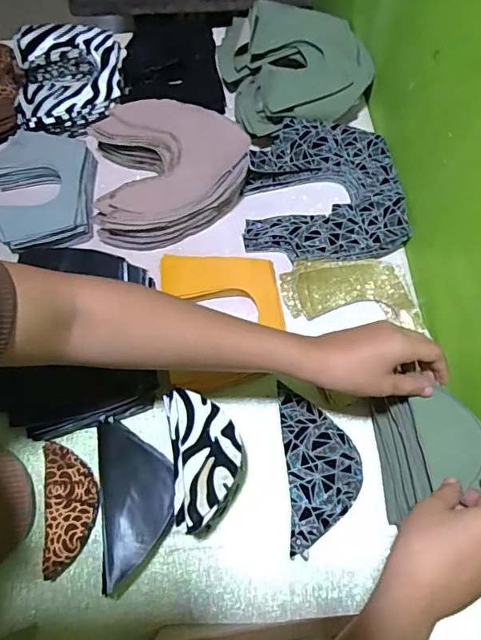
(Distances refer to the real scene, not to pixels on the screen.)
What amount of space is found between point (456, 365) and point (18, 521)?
0.457 m

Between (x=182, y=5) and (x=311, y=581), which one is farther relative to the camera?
(x=182, y=5)

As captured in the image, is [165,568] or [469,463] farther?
[165,568]

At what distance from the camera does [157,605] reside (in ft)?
1.533

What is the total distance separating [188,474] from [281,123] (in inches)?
17.05

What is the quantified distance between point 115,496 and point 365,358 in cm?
25.5

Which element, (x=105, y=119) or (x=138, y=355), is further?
(x=105, y=119)

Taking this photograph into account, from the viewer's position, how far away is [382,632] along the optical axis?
1.031 ft

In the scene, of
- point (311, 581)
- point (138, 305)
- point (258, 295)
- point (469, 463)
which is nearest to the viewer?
point (138, 305)

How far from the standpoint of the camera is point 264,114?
622mm

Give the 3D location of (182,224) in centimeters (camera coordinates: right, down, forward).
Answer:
(-6.8, -11.2, 58.8)

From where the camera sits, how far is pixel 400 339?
42.0 cm

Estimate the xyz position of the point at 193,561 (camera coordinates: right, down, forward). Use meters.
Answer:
(-0.044, 0.227, 0.484)

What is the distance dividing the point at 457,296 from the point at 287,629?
0.352 metres

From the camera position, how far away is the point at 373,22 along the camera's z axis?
65.5 centimetres

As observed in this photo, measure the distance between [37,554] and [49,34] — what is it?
62.4cm

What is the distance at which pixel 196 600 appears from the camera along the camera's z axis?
0.470 m

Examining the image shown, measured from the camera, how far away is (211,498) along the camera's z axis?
43.3 centimetres

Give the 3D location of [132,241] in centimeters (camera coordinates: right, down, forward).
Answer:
(-12.9, -9.4, 59.9)

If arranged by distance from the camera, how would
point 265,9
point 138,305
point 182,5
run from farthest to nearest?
point 182,5 → point 265,9 → point 138,305

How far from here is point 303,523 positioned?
1.553ft

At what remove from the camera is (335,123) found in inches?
24.95

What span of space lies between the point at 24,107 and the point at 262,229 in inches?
13.32
